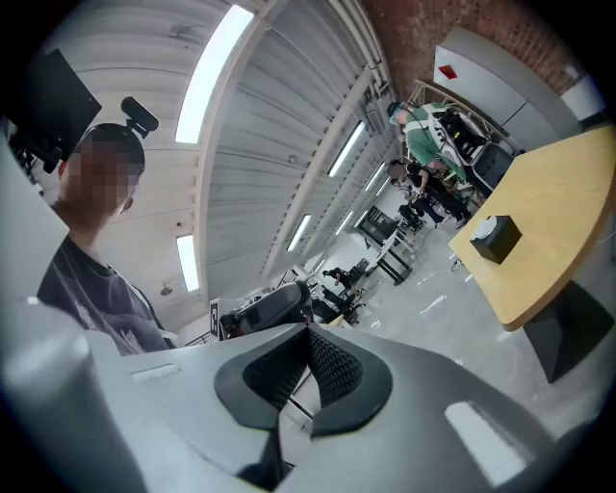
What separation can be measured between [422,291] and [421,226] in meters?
4.043

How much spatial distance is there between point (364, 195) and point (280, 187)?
3739mm

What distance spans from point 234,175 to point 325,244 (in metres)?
4.080

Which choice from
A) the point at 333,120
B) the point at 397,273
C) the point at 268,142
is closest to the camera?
the point at 268,142

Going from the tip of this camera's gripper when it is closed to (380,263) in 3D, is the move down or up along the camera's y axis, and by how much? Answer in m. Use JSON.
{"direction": "down", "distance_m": 0.256}

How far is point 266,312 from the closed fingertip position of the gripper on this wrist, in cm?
6.5

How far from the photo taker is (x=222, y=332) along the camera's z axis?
0.164 metres

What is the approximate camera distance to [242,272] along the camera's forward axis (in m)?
3.562

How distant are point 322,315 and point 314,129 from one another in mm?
3963

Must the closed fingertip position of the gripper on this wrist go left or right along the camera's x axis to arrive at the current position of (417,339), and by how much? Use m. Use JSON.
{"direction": "right", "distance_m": 1.165}

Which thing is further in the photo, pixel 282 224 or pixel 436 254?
pixel 282 224

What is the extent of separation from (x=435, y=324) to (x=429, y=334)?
0.118 metres

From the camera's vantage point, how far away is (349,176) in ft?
13.010

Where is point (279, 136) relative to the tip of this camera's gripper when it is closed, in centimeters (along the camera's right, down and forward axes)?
(-40.0, -166.0, 162.4)

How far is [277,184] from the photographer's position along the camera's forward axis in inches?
95.81

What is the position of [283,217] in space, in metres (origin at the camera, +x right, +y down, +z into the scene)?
(-0.573, -0.753, 3.270)

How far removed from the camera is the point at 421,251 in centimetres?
306.4

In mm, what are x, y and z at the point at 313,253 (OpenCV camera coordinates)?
(179, 142, 5285)

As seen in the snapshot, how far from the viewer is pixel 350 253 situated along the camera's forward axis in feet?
16.713

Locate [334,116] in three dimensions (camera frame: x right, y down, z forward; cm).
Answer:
(46.5, -237.1, 204.0)

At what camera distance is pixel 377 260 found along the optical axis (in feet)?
9.749

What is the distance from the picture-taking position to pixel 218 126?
3.257 feet

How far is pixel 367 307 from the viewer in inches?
135.92

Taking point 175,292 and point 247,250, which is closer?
point 175,292

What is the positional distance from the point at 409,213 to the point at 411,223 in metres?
0.416

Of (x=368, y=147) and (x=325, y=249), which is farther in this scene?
(x=325, y=249)

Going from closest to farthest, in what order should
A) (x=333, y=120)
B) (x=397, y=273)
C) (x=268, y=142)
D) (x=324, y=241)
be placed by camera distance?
(x=268, y=142)
(x=333, y=120)
(x=397, y=273)
(x=324, y=241)
